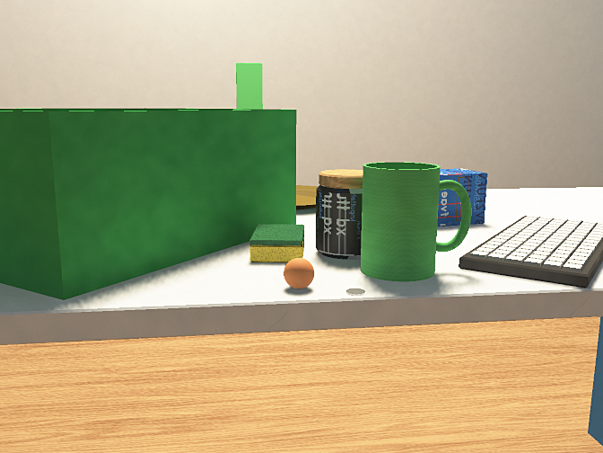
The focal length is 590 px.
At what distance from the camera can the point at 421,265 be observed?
0.61 m

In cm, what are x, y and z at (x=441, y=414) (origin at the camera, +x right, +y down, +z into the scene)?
(36.3, 48.9, 153.5)

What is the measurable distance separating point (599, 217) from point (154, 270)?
0.72 meters

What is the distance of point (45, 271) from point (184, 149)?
198mm

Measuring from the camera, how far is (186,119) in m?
0.65

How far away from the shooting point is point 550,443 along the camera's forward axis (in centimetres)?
140.6

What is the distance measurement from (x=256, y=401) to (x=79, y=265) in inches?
44.80

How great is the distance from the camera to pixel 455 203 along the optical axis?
0.88 meters

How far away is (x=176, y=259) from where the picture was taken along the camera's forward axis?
2.183 ft

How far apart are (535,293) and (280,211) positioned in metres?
0.38

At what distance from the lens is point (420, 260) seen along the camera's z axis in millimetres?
604

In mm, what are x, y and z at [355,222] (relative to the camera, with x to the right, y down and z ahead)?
(62, -5, 677)

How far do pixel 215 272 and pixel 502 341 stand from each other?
1.62m

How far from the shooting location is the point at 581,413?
154.2 centimetres

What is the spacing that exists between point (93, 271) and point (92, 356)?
56.75 inches

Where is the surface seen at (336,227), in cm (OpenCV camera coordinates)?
(4.1, 0.2, 68.1)

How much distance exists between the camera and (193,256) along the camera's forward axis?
68.9cm

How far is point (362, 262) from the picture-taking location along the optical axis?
2.082ft
